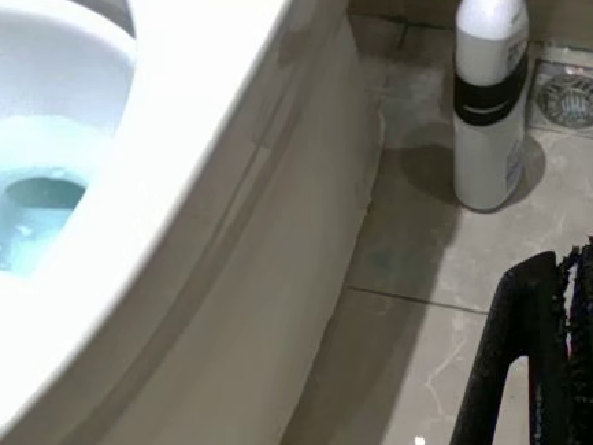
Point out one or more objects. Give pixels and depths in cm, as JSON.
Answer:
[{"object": "floor tiles", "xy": [421, 243], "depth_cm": 86.4}, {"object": "floor drain", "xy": [575, 100], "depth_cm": 94.9}]

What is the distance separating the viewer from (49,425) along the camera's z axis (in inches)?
14.90

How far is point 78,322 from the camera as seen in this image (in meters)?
0.382

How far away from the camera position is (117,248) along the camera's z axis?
15.89 inches

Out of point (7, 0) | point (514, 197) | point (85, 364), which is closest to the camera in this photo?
point (85, 364)

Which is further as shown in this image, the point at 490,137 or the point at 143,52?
the point at 490,137

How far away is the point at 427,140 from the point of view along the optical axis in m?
0.939

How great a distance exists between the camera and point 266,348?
2.342 ft

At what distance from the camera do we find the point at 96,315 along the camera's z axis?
0.383 m

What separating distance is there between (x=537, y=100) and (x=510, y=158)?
0.168m

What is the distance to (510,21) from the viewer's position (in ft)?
2.319

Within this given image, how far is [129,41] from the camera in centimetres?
57.9

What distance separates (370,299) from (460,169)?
5.93 inches

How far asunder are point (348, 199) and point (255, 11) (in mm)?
373

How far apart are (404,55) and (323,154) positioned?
1.042ft

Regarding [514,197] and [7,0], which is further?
[514,197]

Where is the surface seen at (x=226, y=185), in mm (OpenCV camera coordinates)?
(-32, -17, 457)

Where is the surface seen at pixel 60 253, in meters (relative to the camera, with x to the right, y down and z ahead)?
(-0.098, 0.015, 0.407)
